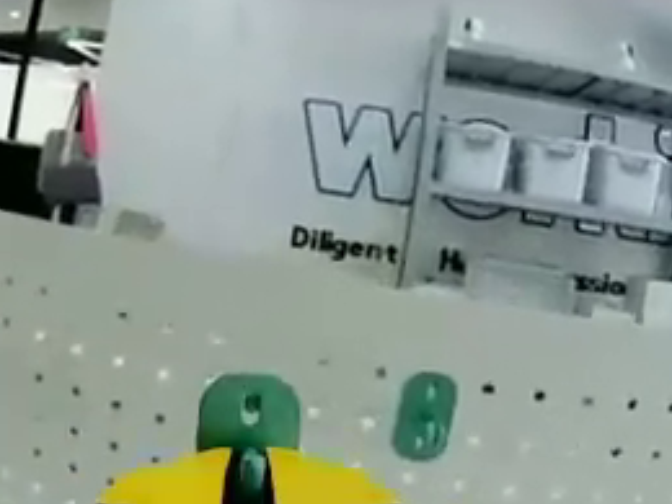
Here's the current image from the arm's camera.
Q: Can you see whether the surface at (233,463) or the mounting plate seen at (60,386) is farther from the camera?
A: the mounting plate seen at (60,386)
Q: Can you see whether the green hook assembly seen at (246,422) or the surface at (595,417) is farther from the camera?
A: the surface at (595,417)
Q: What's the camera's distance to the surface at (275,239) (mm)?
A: 2699mm
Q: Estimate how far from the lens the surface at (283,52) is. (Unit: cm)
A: 260.7cm
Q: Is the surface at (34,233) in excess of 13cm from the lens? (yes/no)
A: yes
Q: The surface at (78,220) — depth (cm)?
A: 255.9cm
